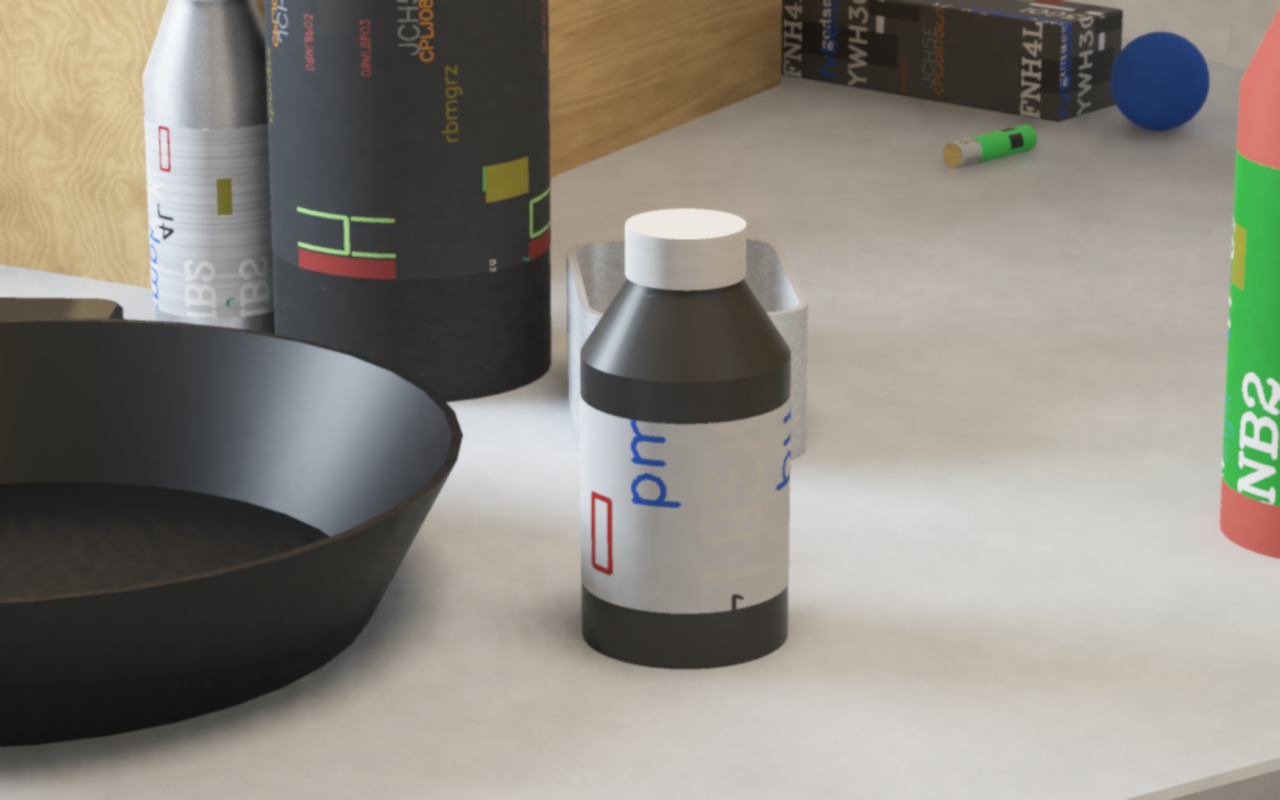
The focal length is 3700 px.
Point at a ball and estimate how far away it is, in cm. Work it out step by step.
Position in the image: (1159, 81)
Opposite edges: (1125, 116), (1194, 46)
Size in pixels = √((1194 − 1125)² + (116 − 46)²) = 98 px
True size ≈ 3.9 cm
Depth = focal length × true size ÷ size in pixels = 3700 × 3.9 ÷ 98 = 147.2 cm
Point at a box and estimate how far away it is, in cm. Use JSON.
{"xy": [960, 51], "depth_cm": 153.6}
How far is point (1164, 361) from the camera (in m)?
1.185
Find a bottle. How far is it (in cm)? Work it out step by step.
Position in the image: (685, 454)
Opposite edges: (685, 209), (685, 669)
Size in pixels = 669 − 209 = 460 px
True size ≈ 11.5 cm
Depth = focal length × true size ÷ size in pixels = 3700 × 11.5 ÷ 460 = 92.5 cm
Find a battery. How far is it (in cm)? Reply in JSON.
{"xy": [989, 146], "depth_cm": 144.1}
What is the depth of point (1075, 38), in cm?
151.0
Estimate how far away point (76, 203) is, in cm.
127.8
